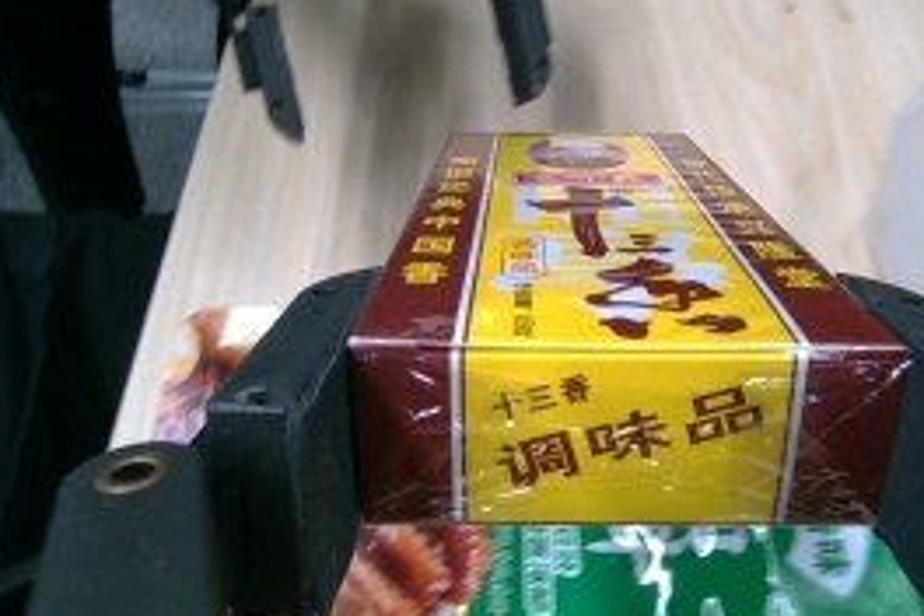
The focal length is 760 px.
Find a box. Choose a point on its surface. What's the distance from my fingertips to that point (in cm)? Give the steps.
Where the fingertips would meet: at (591, 310), depth ≈ 11.2 cm
Box: at (621, 362), depth ≈ 7.8 cm
Forward = object depth - fingertip depth = 7.8 - 11.2 = -3.4 cm
Right of the fingertips ≈ 0.0 cm
Down from the fingertips ≈ 0.3 cm
Straight-line distance = √(forward² + right² + down²) = √((-3.4)² + 0.0² + 0.3²) = 3.4 cm
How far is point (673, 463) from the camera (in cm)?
8.2
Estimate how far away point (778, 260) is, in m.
0.103
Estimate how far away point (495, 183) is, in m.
0.159
